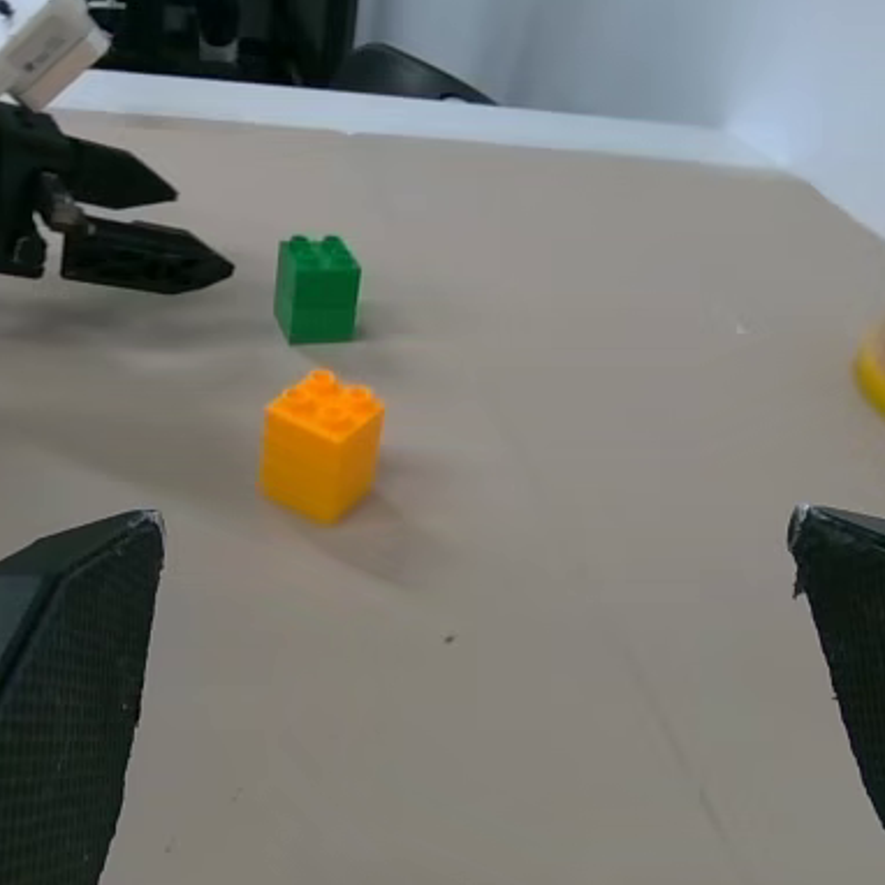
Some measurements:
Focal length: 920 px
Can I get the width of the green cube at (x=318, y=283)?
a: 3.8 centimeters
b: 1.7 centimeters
a
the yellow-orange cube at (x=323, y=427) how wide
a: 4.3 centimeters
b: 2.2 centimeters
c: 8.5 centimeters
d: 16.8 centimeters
a
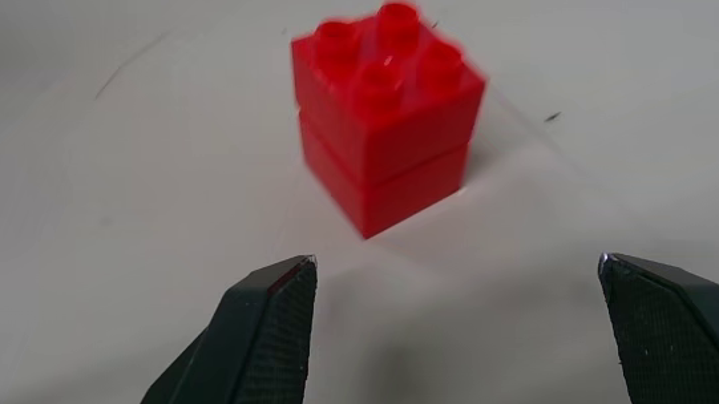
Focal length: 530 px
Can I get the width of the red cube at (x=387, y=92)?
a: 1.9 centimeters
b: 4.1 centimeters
b
